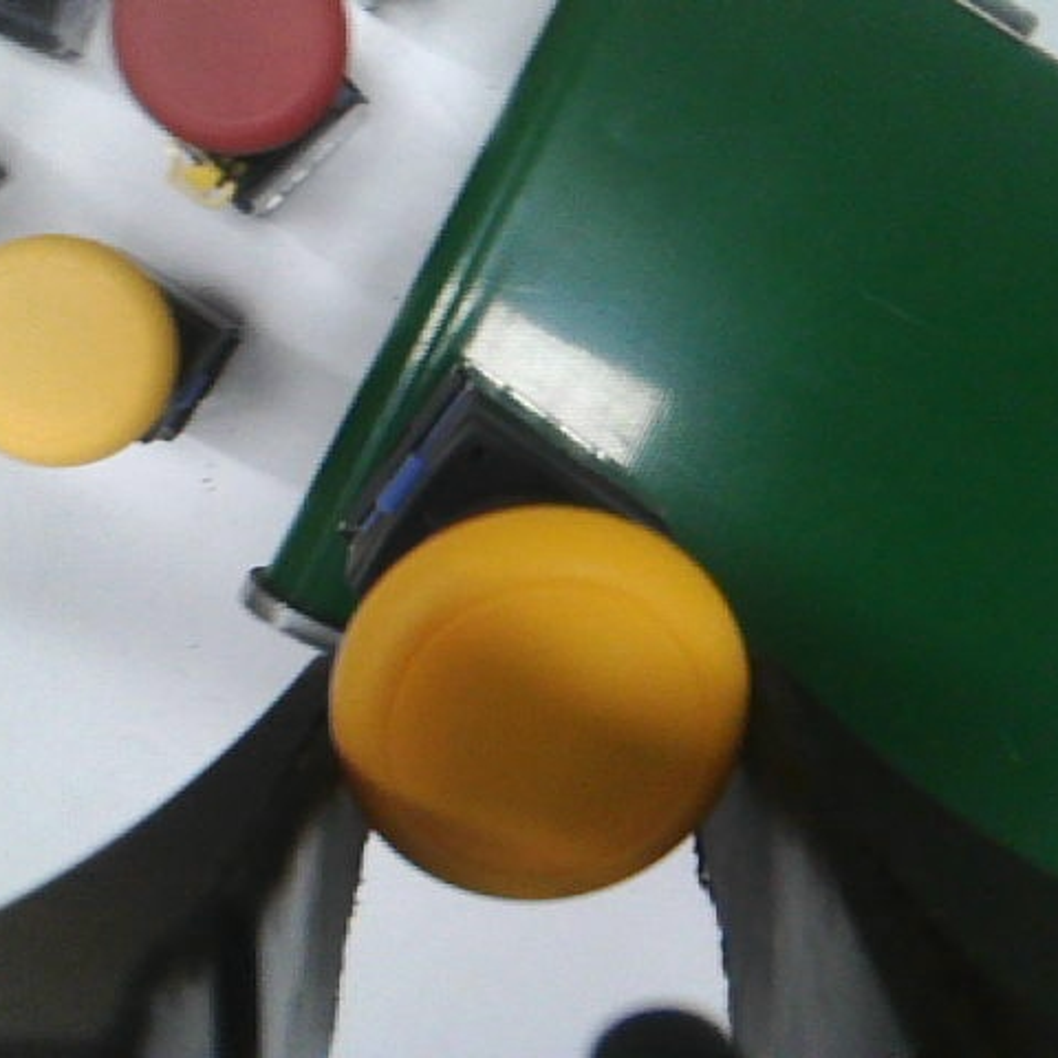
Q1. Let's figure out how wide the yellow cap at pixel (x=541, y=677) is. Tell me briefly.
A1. That'd be about 3.8cm.

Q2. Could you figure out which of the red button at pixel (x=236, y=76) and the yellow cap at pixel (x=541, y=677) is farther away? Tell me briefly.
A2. The red button.

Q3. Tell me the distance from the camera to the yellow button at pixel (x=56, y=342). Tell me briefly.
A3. About 18.0cm.

